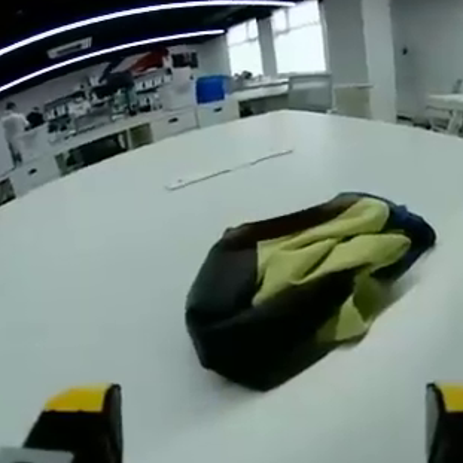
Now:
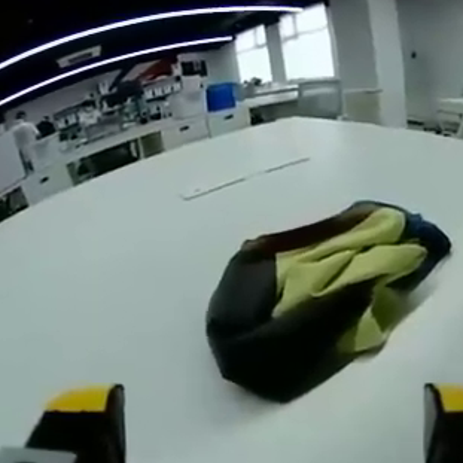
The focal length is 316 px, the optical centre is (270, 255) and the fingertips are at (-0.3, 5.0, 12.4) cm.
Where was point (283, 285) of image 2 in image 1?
[264, 273]
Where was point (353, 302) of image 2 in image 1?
[334, 291]
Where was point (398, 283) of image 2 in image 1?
[381, 273]
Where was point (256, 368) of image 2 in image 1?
[235, 355]
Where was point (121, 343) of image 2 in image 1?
[104, 333]
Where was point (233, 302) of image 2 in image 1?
[213, 289]
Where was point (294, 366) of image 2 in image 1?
[273, 354]
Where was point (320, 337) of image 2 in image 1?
[301, 325]
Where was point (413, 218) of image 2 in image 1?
[397, 209]
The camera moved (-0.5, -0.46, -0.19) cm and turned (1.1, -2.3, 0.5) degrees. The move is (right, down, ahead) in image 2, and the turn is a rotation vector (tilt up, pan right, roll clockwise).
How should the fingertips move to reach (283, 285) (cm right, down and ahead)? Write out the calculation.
In image 1: (264, 273)
Lens distortion: small
With the camera's turn undone = (264, 273) rotated by (-1.1, 2.3, -0.5) degrees = (277, 279)
Disparity in x = 277 - 283 = -6 px, too small to triangulate
Depth ~ 24.0 cm
Right of the camera = (x - centre x) * depth / focal length = (283 - 270) * 24.0 / 316 = 1.0 cm
Down from the camera = (y - centre y) * depth / focal length = (285 - 255) * 24.0 / 316 = 2.3 cm
From the fingertips = (right, down, depth) - fingertips = (1.0, 2.3, 24.0) - (-0.3, 5.0, 12.4) = (1.3, -2.7, 11.6) cm
Would closing now pinch that exact spot? no
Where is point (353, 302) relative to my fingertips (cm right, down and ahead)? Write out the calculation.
In image 1: (334, 291)
Lens distortion: small
With the camera's turn undone = (334, 291) rotated by (-1.1, 2.3, -0.5) degrees = (348, 297)
Disparity in x = 348 - 353 = -5 px, too small to triangulate
Depth ~ 22.3 cm
Right of the camera ~ 6.1 cm
Down from the camera ~ 3.4 cm
From the fingertips = (right, down, depth) - fingertips = (6.1, 3.4, 22.3) - (-0.3, 5.0, 12.4) = (6.4, -1.6, 9.9) cm
Would closing now pinch that exact spot? no
